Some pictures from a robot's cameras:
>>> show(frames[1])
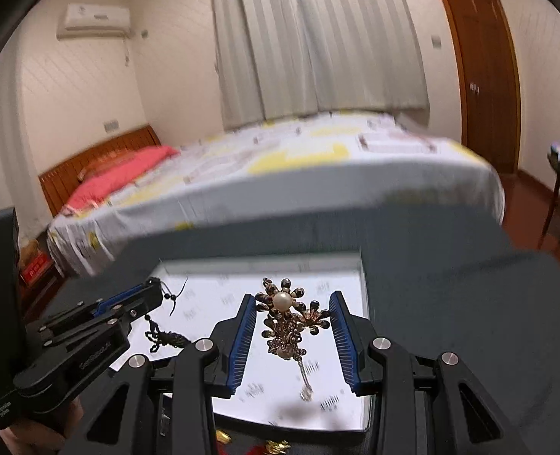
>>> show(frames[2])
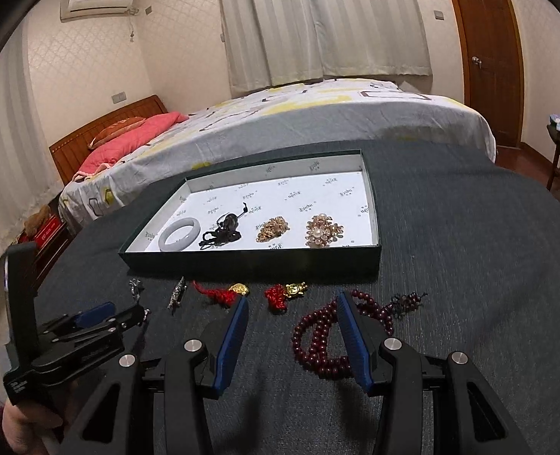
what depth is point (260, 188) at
Point (260, 188) has a depth from the camera of 0.372 meters.
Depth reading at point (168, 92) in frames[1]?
The z-distance from the camera to point (168, 92) in frames[1] is 1.780 meters.
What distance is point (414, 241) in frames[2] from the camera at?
The distance from the camera to point (414, 241) in frames[2] is 0.207 meters.
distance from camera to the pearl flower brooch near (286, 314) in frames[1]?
The pearl flower brooch near (286, 314) in frames[1] lies at roughly 0.118 meters from the camera.
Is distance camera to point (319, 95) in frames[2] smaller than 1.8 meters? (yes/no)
Yes
